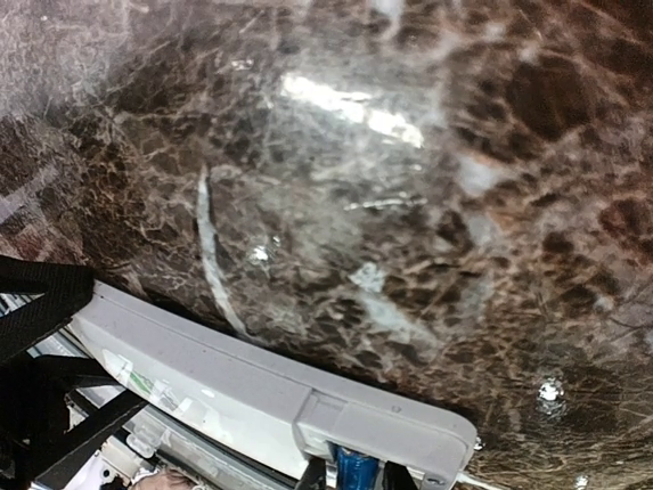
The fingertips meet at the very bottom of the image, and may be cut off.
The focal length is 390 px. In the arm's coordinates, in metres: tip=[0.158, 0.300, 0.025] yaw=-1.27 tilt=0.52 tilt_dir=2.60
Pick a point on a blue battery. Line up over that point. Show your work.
Blue battery: at (358, 470)
Spot straight below the gripper: (372, 434)
Gap right in the image ≈ 0.002 m
Gap up in the image ≈ 0.015 m, after correcting for the viewing angle (in raw pixels, the point is below the landing spot)
Image right, in the arm's axes = (cos(yaw), sin(yaw)) = (cos(-1.27), sin(-1.27)) = (0.296, -0.955)
Image up, in the arm's axes = (-sin(yaw), cos(yaw)) = (0.955, 0.296)
Move = gap right × image right + gap up × image up = 0.002 × (0.296, -0.955) + 0.015 × (0.955, 0.296) = (0.015, 0.003) m
Goal = tip + move = (0.158, 0.300) + (0.015, 0.003) = (0.173, 0.303) m
Distance to move = √(0.015² + 0.003²) = 0.015 m
Already lined up (within 0.02 m)? 0.015 < 0.02, so yes
